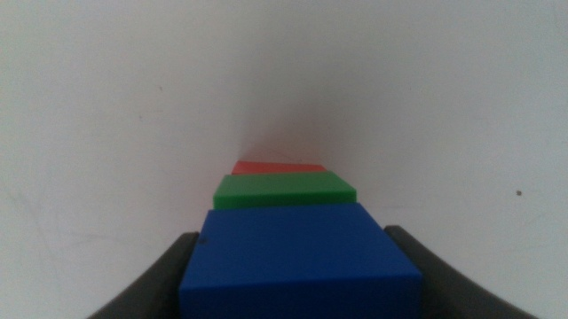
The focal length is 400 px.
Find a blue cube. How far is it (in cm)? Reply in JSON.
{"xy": [290, 261], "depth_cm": 10.2}
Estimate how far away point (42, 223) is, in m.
0.224
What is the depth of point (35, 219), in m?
0.223
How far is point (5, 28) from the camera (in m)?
0.212
